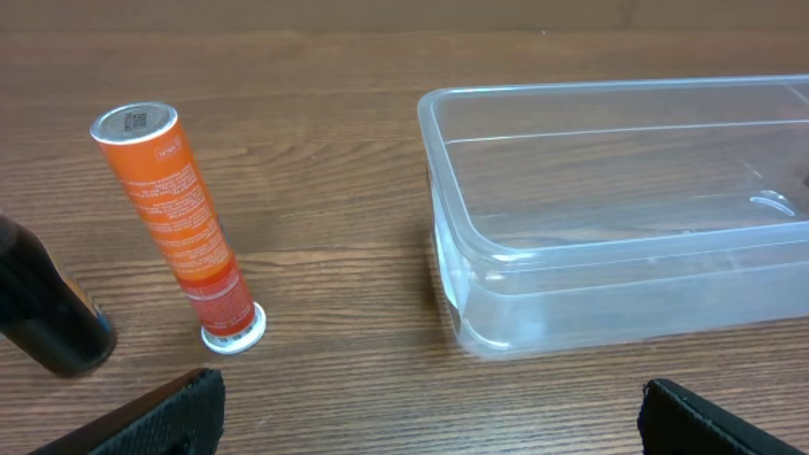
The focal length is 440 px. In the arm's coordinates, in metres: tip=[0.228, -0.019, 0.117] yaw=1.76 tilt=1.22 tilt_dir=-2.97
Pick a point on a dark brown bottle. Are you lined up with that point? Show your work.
Dark brown bottle: at (55, 324)
Going straight down, the gripper lands: below the picture
Gap right in the picture ≈ -0.170 m
Gap up in the picture ≈ 0.068 m
Picture right, in the arm's axes = (cos(yaw), sin(yaw)) = (cos(1.76), sin(1.76)) = (-0.188, 0.982)
Picture up, in the arm's axes = (-sin(yaw), cos(yaw)) = (-0.982, -0.188)
Move = gap right × picture right + gap up × picture up = -0.170 × (-0.188, 0.982) + 0.068 × (-0.982, -0.188) = (-0.035, -0.180) m
Target = tip + move = (0.228, -0.019) + (-0.035, -0.180) = (0.193, -0.199) m
Length of the move = √((-0.035)² + (-0.180)²) = 0.183 m
Lined up (within 0.02 m)? 0.183 ≥ 0.02, so no
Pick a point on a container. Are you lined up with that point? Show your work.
Container: at (636, 226)
Going straight down, the gripper lands: below the picture
Gap right in the picture ≈ 0.160 m
Gap up in the picture ≈ 0.191 m
Picture right, in the arm's axes = (cos(yaw), sin(yaw)) = (cos(1.76), sin(1.76)) = (-0.188, 0.982)
Picture up, in the arm's axes = (-sin(yaw), cos(yaw)) = (-0.982, -0.188)
Move = gap right × picture right + gap up × picture up = 0.160 × (-0.188, 0.982) + 0.191 × (-0.982, -0.188) = (-0.218, 0.121) m
Target = tip + move = (0.228, -0.019) + (-0.218, 0.121) = (0.010, 0.102) m
Length of the move = √((-0.218)² + 0.121²) = 0.249 m
Lined up (within 0.02 m)? 0.249 ≥ 0.02, so no
